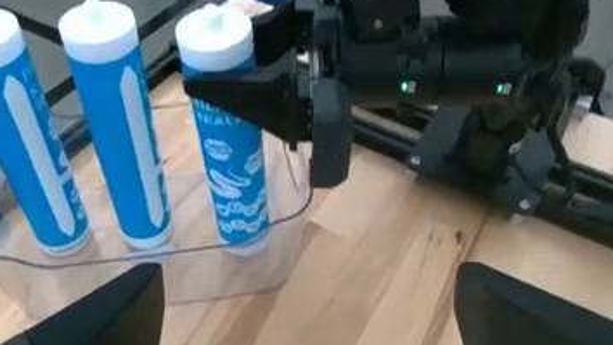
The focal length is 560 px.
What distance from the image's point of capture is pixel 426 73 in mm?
348

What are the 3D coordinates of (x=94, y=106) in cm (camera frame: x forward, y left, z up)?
(37.4, 14.5, 4.5)

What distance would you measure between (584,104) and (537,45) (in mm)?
326

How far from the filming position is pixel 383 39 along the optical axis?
1.085ft

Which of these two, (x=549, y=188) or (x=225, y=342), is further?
(x=549, y=188)

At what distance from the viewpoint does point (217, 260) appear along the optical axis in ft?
1.380

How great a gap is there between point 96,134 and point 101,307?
340 millimetres

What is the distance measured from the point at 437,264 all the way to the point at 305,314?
131 millimetres

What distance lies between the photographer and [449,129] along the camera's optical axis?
0.592m

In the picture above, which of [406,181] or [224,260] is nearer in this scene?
[224,260]

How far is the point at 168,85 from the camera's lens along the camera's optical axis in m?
0.647

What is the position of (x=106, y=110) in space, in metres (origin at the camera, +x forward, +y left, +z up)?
(0.374, 0.137, 0.042)

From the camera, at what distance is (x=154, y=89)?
0.641 m

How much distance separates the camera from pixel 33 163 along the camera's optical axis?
1.298 feet

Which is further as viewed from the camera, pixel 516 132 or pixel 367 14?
pixel 516 132

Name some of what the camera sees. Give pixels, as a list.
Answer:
- clear tub (206, 273)

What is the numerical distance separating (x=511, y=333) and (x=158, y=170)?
1.258 feet

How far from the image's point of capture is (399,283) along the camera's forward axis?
0.493 meters
